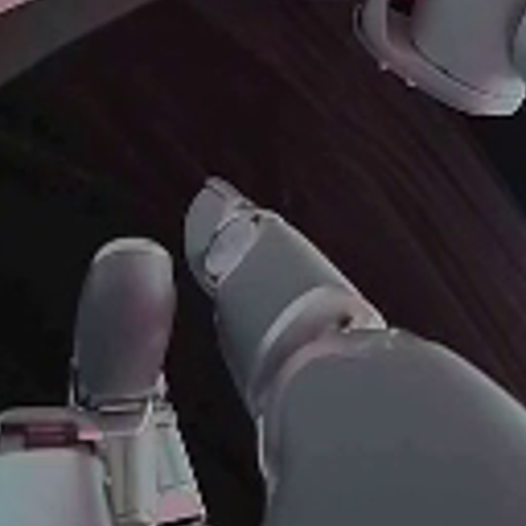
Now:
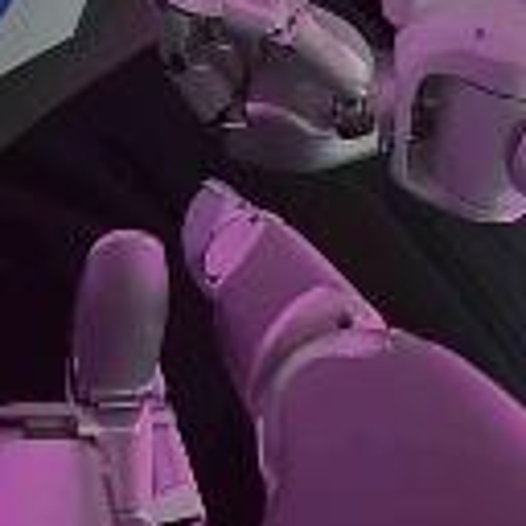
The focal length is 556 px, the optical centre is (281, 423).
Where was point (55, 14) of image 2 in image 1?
out of view
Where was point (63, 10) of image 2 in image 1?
out of view
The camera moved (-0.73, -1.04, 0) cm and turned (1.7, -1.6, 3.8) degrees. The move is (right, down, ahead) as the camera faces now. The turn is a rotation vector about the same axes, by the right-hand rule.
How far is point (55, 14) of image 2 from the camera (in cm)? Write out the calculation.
Match in image 1: out of view, so can't triangulate
Depth ≈ 31.9 cm
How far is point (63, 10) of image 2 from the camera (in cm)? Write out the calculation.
Match in image 1: out of view, so can't triangulate
Depth ≈ 32.6 cm
